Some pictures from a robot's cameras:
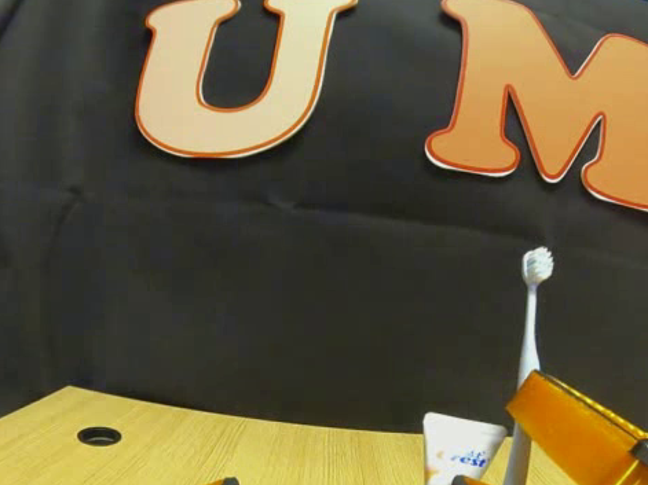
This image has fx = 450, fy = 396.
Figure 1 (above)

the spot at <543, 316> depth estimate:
22 inches
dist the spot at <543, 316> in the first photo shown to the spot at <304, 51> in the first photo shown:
22 inches
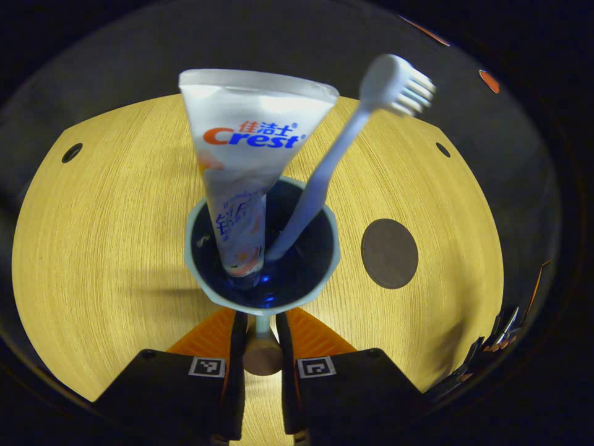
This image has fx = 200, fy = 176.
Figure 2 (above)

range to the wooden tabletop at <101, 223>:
7 inches
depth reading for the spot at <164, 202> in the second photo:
8 inches
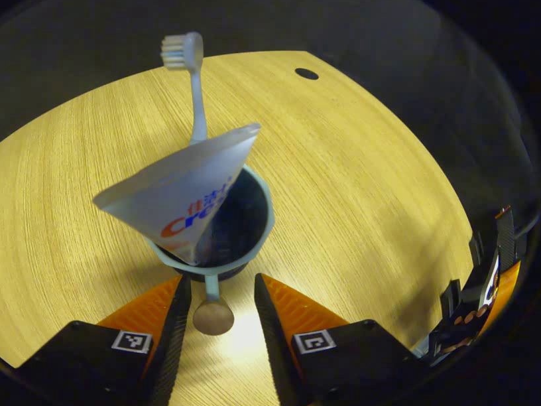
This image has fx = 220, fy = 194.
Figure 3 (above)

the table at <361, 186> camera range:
13 inches
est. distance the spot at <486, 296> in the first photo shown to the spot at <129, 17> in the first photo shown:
32 inches
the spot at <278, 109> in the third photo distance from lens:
13 inches
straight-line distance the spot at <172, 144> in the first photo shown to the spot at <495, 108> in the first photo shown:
18 inches
